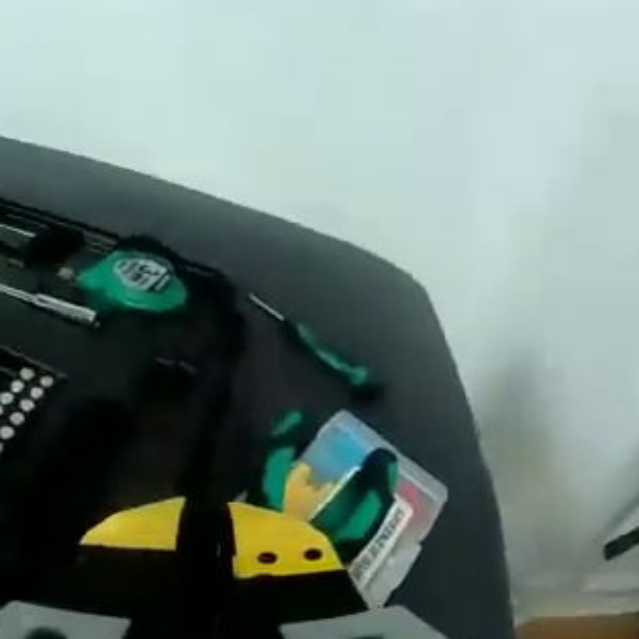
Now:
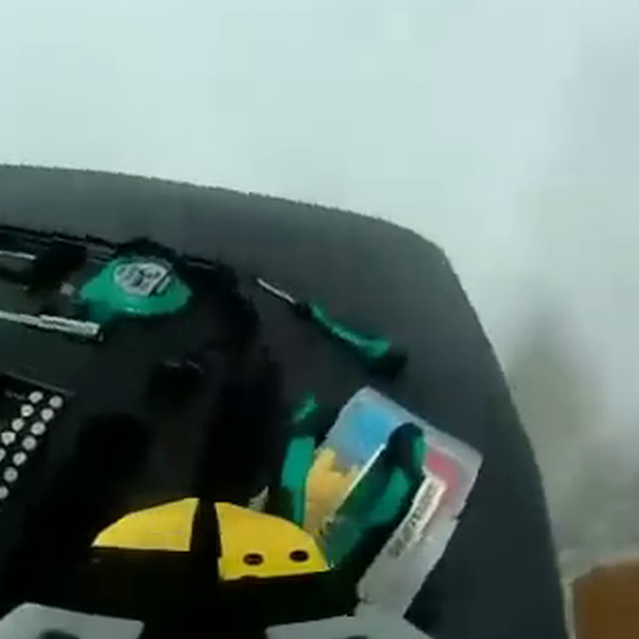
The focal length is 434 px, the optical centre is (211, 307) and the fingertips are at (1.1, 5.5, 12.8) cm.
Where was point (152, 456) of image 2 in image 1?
[137, 448]
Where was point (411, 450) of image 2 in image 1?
[385, 474]
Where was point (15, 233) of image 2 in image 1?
[17, 209]
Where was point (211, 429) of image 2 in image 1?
[197, 430]
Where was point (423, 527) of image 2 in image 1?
[389, 549]
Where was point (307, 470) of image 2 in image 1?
[284, 481]
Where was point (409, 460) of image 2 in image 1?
[383, 483]
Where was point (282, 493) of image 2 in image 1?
[262, 498]
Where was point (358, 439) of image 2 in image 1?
[333, 458]
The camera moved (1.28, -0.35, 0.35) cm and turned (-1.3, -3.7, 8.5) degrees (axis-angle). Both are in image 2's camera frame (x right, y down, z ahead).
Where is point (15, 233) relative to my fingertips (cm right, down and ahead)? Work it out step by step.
Match in image 1: (17, 209)
Lens distortion: large, but it has little effect on this depth
With the camera's turn undone = (17, 209) rotated by (1.3, 3.7, -8.5) degrees = (36, 229)
Parallax in x = 36 - 15 = 21 px
Pixels from centre = 36 - 211 = -175 px
Depth = (focal length × move right - pixels from centre × move ahead) / parallax = (434 × 1.28 - (-175) × 0.35) / 21 = (555.52 - (-61.25)) / 21 = 616.77 / 21 = 29.4 cm
Right of the camera ≈ -14.5 cm
Down from the camera ≈ -5.5 cm
From the fingertips = (right, down, depth) - fingertips = (-14.5, -5.5, 29.4) - (1.1, 5.5, 12.8) = (-15.6, -11.0, 16.6) cm
Between the fingers? no
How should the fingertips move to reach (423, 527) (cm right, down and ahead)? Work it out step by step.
Match in image 1: (389, 549)
Lens distortion: large, but it has little effect on this depth
With the camera's turn undone = (389, 549) rotated by (1.3, 3.7, -8.5) degrees = (455, 512)
Parallax in x = 455 - 423 = 32 px
Pixels from centre = 455 - 211 = 244 px
Depth = (focal length × move right - pixels from centre × move ahead) / parallax = (434 × 1.28 - 244 × 0.35) / 32 = (555.52 - 85.4) / 32 = 470.12 / 32 = 14.7 cm
Right of the camera ≈ 8.8 cm
Down from the camera ≈ 9.1 cm
From the fingertips = (right, down, depth) - fingertips = (8.8, 9.1, 14.7) - (1.1, 5.5, 12.8) = (7.7, 3.6, 1.9) cm
Between the fingers? no
